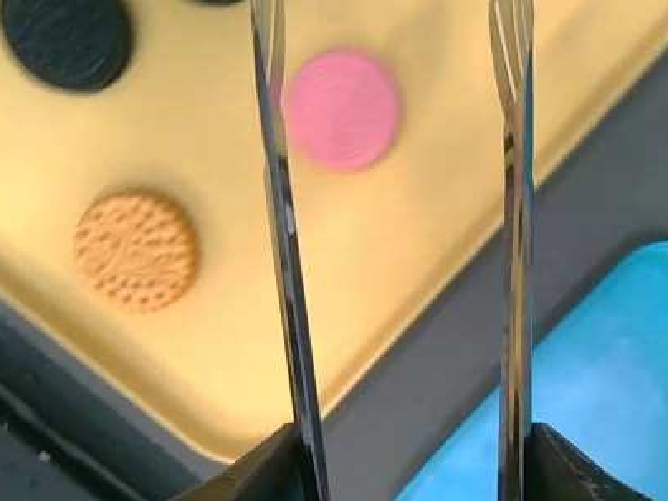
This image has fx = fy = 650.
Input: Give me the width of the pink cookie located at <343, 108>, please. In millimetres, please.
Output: To fit around the pink cookie located at <343, 108>, the fingers should spread 45 mm.
